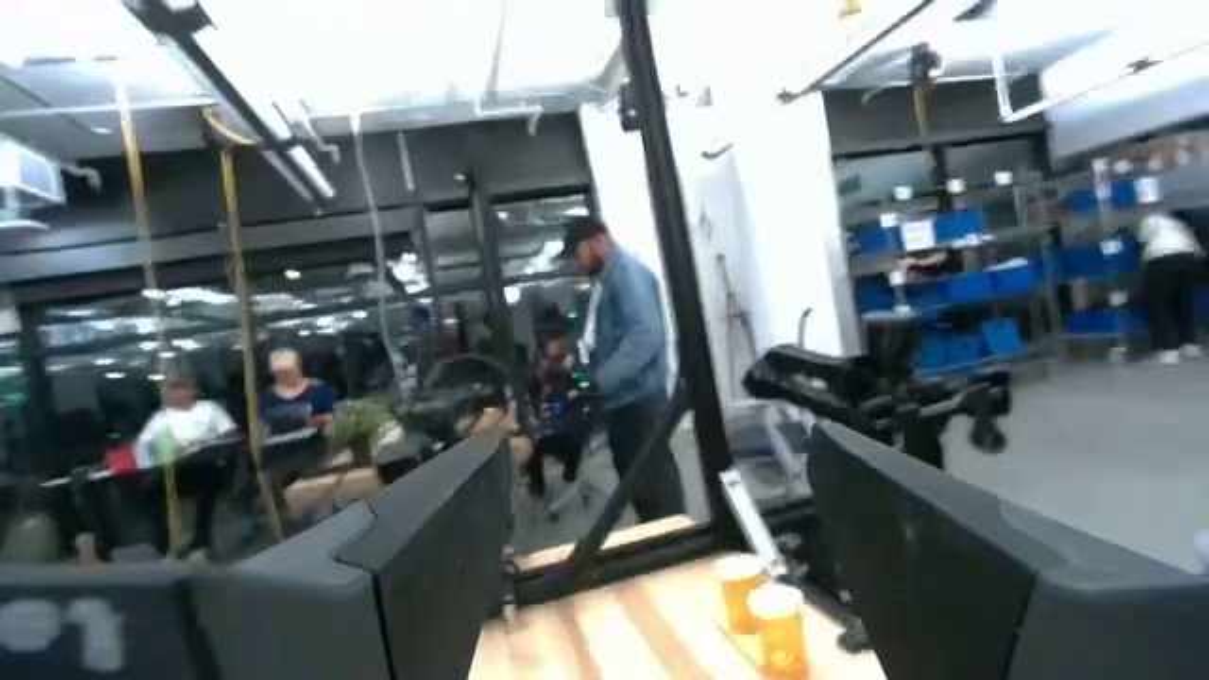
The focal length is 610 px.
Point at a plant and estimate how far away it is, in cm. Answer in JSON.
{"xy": [363, 416], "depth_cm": 221.3}
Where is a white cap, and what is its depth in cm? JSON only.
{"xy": [775, 601], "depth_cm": 55.6}
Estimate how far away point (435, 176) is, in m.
4.46
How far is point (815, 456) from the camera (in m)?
0.10
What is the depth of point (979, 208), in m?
4.78
